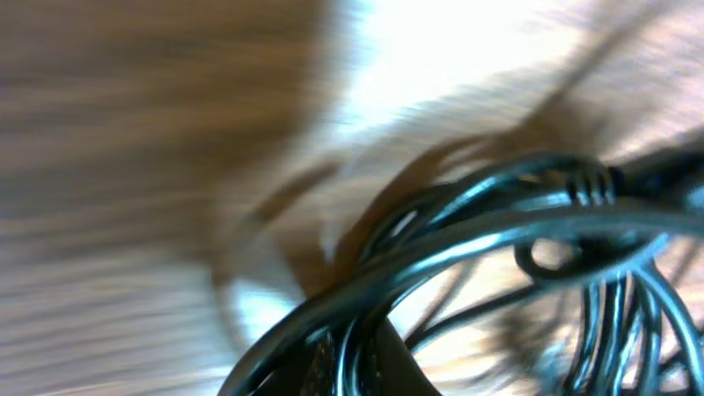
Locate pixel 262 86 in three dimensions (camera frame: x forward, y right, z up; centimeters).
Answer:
(6.6, -1.7, 2.1)

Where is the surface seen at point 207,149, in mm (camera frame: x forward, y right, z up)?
(69, -28, 10)

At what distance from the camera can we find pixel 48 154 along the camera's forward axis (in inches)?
2.52

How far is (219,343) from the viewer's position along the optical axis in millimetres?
95

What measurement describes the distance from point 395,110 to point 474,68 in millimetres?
18

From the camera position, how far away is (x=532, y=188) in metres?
0.09

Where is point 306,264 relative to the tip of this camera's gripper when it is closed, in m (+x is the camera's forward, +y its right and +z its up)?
(-0.007, -0.011, 0.017)

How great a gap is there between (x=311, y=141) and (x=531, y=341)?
11.3cm

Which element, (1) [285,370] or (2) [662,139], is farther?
(2) [662,139]

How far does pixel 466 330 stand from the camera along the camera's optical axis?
0.12 metres

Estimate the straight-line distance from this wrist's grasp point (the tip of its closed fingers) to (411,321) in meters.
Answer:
0.02

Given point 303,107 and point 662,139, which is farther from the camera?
point 662,139

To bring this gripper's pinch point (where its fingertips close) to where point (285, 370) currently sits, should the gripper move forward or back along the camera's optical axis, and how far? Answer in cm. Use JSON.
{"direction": "back", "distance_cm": 3.4}

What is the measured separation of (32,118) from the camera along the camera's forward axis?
61 mm

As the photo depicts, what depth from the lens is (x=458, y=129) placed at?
7.9 cm

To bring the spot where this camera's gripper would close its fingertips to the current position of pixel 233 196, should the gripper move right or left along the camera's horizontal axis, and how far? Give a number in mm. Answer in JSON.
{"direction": "left", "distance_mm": 24}

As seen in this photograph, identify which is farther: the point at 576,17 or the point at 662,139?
the point at 662,139

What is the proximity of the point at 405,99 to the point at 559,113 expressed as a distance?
3.9 cm

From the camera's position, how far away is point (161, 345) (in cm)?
9.2

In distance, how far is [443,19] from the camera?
67 mm

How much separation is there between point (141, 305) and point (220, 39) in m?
0.06

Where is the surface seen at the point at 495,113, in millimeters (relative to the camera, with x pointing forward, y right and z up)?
(79, 32, 19)

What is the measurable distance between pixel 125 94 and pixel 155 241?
0.03m

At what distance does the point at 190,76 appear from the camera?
0.06 meters

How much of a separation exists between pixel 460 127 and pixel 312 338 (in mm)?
55
